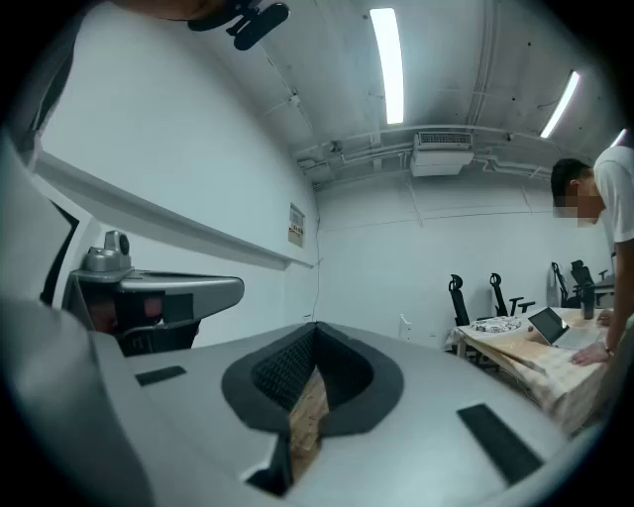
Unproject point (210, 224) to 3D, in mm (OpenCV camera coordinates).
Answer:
(-689, -185, 844)

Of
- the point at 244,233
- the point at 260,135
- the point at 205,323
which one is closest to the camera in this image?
the point at 205,323

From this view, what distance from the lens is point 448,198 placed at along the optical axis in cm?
185.2

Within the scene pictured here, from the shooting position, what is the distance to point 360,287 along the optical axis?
213.4 centimetres

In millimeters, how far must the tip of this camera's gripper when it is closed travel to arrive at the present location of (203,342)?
1162

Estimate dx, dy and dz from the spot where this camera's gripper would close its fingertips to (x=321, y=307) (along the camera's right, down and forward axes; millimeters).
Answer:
(82, 814, 2174)

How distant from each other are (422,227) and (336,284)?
1.588m

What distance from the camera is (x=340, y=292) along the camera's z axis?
7.315 ft

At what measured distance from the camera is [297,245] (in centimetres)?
199.0

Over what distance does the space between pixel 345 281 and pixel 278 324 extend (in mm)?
1149

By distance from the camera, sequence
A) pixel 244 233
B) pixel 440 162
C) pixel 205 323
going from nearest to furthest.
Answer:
pixel 205 323
pixel 244 233
pixel 440 162

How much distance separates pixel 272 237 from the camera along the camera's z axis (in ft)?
4.783

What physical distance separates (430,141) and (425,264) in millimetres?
1665

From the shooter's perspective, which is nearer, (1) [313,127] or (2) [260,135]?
(2) [260,135]

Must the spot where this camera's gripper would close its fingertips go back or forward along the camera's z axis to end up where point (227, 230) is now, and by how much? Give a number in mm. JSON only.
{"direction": "forward", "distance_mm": 860}

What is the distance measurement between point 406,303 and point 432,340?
655mm

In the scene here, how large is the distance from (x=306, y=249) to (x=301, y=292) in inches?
24.46

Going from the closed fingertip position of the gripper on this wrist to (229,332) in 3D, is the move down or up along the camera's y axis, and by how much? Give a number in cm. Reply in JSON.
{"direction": "down", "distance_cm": 58.3}

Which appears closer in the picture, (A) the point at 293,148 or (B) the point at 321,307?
(A) the point at 293,148

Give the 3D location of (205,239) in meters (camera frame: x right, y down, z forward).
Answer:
(-0.807, -0.098, 0.939)

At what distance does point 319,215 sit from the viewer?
2657mm

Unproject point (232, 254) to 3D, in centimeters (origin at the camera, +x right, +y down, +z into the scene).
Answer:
(-70.5, 1.9, 115.4)

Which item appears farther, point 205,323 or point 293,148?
point 293,148

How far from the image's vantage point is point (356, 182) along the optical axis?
250.1 centimetres

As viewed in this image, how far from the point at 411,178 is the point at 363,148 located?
0.998 m

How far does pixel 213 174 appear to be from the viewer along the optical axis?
0.848m

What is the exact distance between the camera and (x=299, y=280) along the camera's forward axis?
6.577ft
